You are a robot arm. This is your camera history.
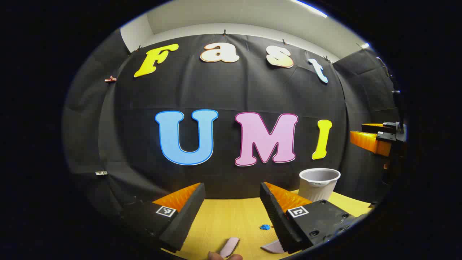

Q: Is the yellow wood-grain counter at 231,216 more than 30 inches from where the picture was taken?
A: No
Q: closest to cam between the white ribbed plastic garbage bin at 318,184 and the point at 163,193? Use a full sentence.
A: Out of the white ribbed plastic garbage bin at 318,184 and the point at 163,193, closest to the camera is the white ribbed plastic garbage bin at 318,184.
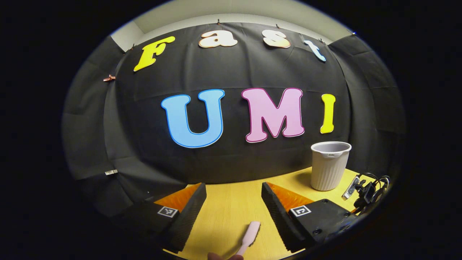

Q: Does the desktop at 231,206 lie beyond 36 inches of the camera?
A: No
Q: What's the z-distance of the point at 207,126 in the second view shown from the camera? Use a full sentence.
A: From the look of it, the point at 207,126 in the second view shown is 21.1 inches from the camera.
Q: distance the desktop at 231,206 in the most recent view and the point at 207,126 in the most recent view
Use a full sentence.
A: The estimated distance from the point at 207,126 in the most recent view to the desktop at 231,206 in the most recent view is 17.6 inches.
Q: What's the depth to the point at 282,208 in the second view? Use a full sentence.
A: Along the camera's viewing axis, the point at 282,208 in the second view is 2.7 inches out.
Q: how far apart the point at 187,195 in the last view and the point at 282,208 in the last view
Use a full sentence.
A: In the real scene, the point at 187,195 in the last view and the point at 282,208 in the last view are separated by 3.7 inches, point to point.
